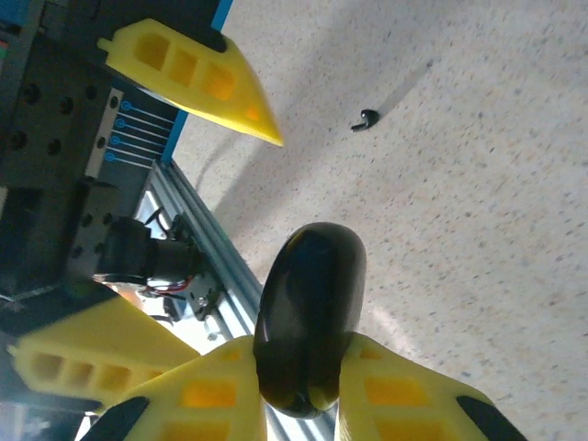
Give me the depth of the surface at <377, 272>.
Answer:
12in
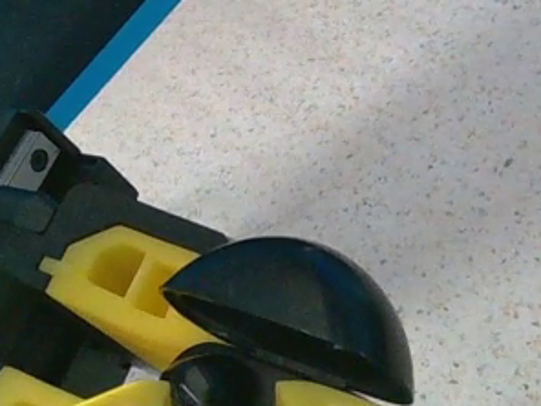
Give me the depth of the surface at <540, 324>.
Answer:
12in
